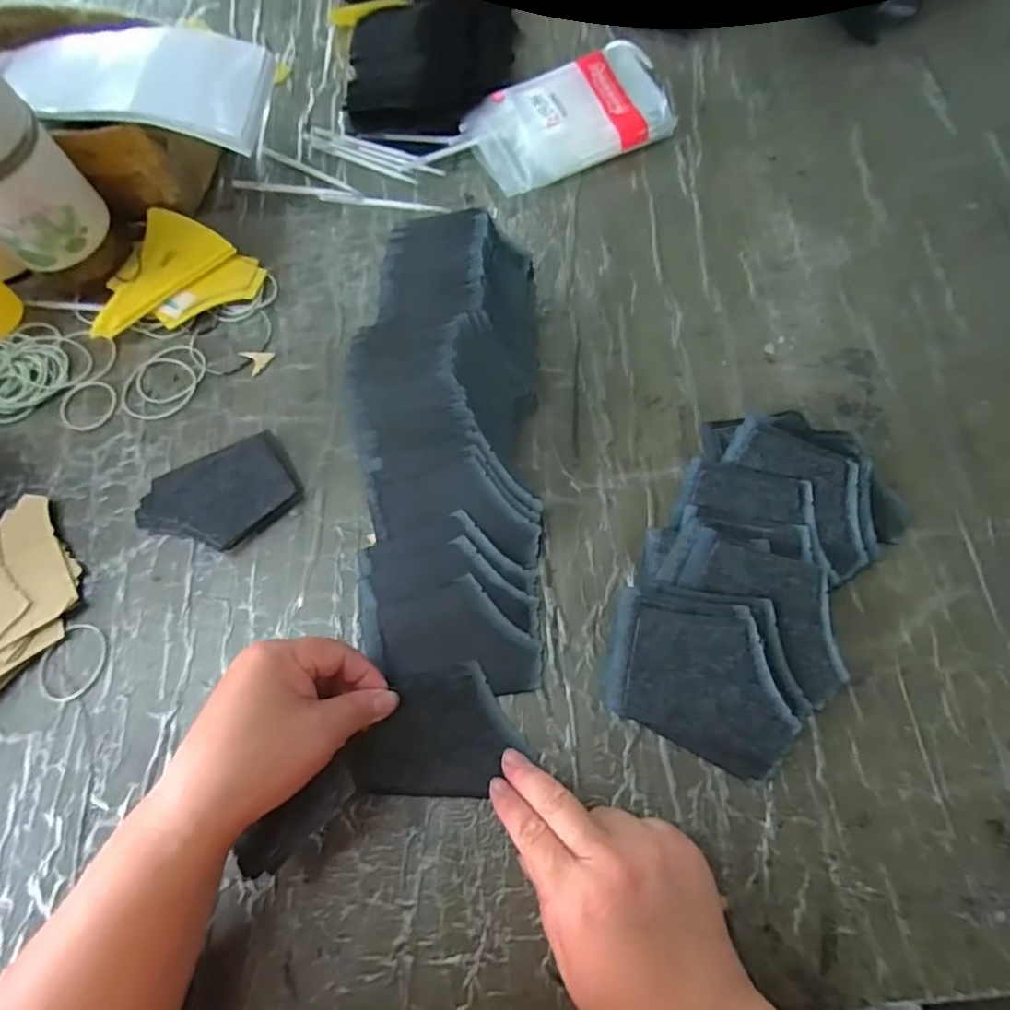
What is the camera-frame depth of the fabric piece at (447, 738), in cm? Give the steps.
Opposite edges: (342, 754), (529, 754)
Physical size across the view ~ 11.0 cm
Size in the image = 529 - 342 = 187 px
Focal length ~ 600 px
Depth = focal length * physical size / size in the image = 600 * 11.0 / 187 = 35.3 cm
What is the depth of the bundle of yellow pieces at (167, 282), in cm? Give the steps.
Opposite edges: (181, 214), (110, 340)
Physical size across the view ~ 11.7 cm
Size in the image = sqrt((181 - 110)**2 + (340 - 214)**2) = 145 px
Depth = focal length * physical size / size in the image = 600 * 11.7 / 145 = 48.4 cm
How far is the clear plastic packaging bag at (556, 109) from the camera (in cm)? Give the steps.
Opposite edges: (478, 161), (659, 81)
Physical size across the view ~ 17.5 cm
Size in the image = sqrt((659 - 478)**2 + (161 - 81)**2) = 198 px
Depth = focal length * physical size / size in the image = 600 * 17.5 / 198 = 53.0 cm
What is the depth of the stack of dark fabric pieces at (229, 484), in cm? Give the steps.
Opposite edges: (138, 527), (290, 460)
Physical size across the view ~ 11.3 cm
Size in the image = sqrt((290 - 138)**2 + (527 - 460)**2) = 166 px
Depth = focal length * physical size / size in the image = 600 * 11.3 / 166 = 40.8 cm
